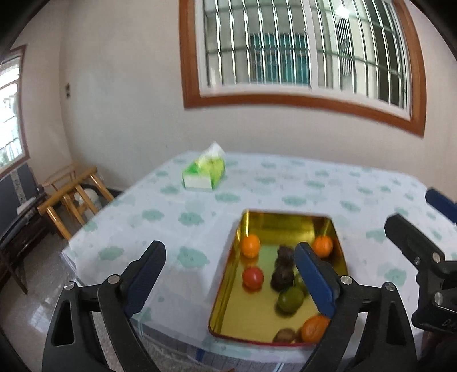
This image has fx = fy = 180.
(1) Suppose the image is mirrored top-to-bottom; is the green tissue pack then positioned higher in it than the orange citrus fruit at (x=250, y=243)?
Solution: no
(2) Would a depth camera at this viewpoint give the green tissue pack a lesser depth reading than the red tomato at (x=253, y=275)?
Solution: no
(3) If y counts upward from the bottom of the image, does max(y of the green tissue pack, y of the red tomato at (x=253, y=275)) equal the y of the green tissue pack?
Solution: yes
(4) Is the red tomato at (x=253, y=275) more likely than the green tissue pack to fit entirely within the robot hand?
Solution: yes
